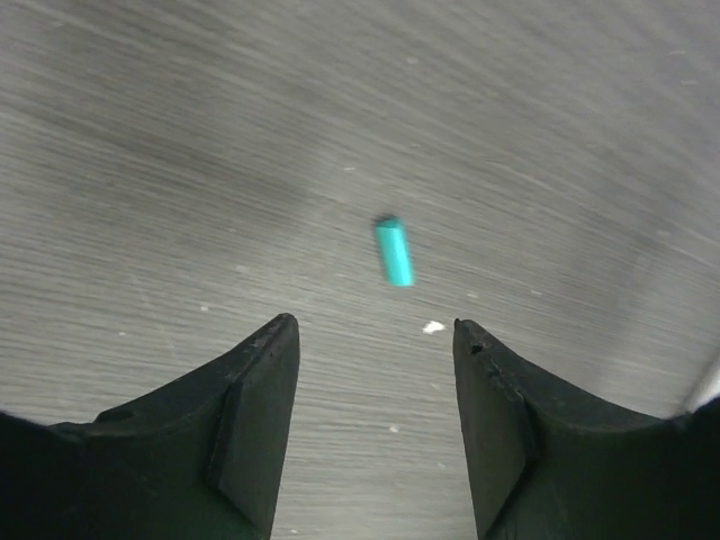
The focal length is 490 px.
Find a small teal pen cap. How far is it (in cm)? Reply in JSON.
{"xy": [390, 231], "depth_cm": 22.3}
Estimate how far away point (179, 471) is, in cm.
6.5
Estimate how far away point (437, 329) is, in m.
0.260
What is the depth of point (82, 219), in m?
0.176
